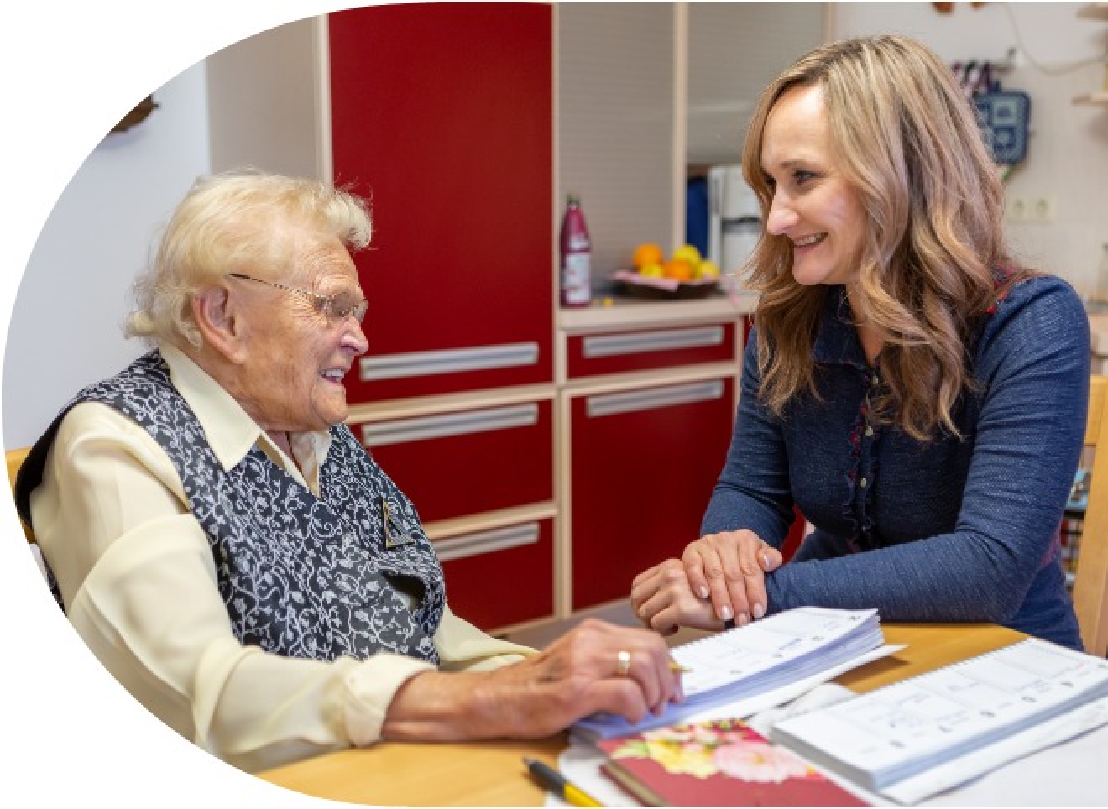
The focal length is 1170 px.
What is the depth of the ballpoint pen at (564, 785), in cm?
84.9
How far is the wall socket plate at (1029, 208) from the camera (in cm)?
349.8
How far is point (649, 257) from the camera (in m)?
3.266
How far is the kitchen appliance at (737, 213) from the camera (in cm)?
349.0
